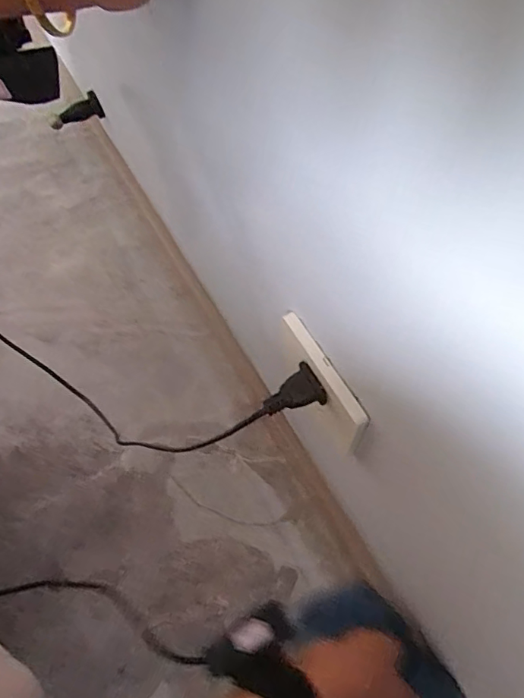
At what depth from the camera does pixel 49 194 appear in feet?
2.766

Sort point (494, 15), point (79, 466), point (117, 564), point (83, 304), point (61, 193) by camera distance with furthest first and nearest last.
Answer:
point (61, 193)
point (83, 304)
point (79, 466)
point (117, 564)
point (494, 15)

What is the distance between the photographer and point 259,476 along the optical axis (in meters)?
0.647

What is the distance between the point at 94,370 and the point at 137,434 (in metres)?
0.120

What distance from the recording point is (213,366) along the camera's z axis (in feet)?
2.325

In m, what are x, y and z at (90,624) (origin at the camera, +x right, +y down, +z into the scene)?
(-0.199, 0.321, 0.578)

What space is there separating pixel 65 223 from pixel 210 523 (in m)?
0.536

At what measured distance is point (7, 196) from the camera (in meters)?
0.841

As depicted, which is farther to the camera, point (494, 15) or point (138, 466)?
point (138, 466)

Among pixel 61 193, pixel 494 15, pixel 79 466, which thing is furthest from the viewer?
pixel 61 193

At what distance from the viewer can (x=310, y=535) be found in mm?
617

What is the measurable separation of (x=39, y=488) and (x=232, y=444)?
10.29 inches

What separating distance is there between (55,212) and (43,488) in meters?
0.454

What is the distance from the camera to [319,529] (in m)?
0.618

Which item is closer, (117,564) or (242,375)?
(117,564)

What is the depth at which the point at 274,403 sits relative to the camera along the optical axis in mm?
317

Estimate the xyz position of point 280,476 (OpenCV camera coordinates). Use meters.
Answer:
(0.024, 0.166, 0.646)

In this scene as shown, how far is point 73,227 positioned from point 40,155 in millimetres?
179

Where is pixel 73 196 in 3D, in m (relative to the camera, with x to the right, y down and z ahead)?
(-0.319, -0.258, 0.840)

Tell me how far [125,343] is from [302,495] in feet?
1.096

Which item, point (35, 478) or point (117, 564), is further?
point (35, 478)

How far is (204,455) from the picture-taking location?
65.3cm

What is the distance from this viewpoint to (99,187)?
84.3 cm
